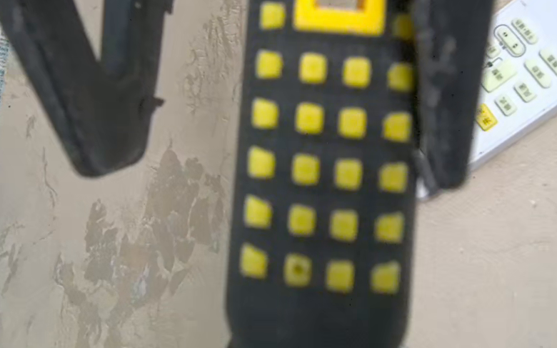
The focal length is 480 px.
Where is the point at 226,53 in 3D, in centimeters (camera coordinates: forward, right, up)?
(36.2, -4.0, 8.8)

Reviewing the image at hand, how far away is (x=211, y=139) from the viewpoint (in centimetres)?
35.5

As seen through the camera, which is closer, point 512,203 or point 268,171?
point 268,171

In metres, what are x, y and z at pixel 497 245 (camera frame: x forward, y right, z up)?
(0.236, 0.105, -0.030)

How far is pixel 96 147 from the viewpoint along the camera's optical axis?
3.21 inches

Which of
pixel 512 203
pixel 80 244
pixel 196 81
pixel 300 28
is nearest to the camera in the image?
pixel 300 28

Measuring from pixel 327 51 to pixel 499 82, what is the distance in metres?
0.21

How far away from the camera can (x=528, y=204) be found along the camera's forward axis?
230 mm

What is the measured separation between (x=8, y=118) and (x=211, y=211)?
0.32 m

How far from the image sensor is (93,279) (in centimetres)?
39.9

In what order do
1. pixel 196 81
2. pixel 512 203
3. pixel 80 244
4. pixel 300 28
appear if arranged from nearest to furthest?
pixel 300 28 → pixel 512 203 → pixel 196 81 → pixel 80 244

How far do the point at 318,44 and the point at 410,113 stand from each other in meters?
0.01

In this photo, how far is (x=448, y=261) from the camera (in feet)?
0.81

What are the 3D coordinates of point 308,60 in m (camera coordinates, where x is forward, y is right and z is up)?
(0.053, 0.003, 0.012)

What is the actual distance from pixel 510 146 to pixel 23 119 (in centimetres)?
47.4

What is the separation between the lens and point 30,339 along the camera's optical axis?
1.410 feet

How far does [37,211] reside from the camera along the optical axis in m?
0.46

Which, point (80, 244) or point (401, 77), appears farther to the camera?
point (80, 244)

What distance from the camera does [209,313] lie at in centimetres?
32.8

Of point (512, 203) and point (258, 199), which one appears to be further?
point (512, 203)

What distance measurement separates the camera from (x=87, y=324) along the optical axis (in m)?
0.39
